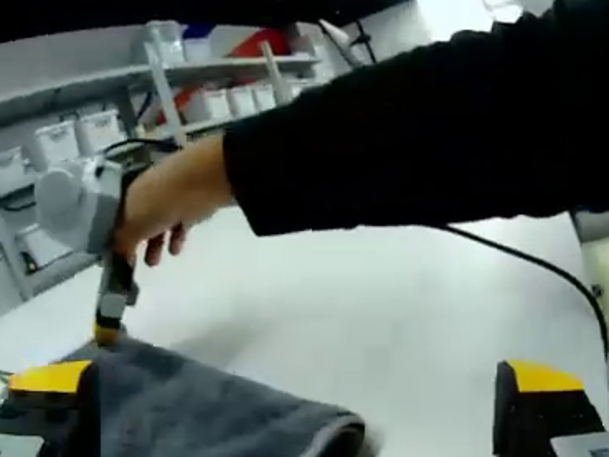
The depth at point [149, 48] is 230.9 cm.
A straight line from point [565, 302] to point [344, 409] would be 17.7 cm long.
The depth at point [565, 302] is 19.8 cm.
Along the camera's viewing axis, point [101, 182] is 25.2 cm out.
From where the picture was taken, point [18, 332] is about 52.8 cm away.
Between point [329, 243] and point [344, 409], the nearer to the camera turns out to be point [344, 409].
The depth at point [165, 428] is 17.8 cm.
